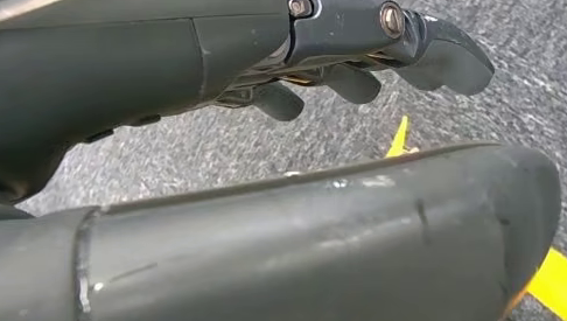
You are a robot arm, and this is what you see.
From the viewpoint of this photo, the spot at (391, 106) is 78 cm away.
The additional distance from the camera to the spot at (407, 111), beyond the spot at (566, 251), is 20 cm.
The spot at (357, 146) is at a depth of 81 cm.
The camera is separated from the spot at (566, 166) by 59 cm.
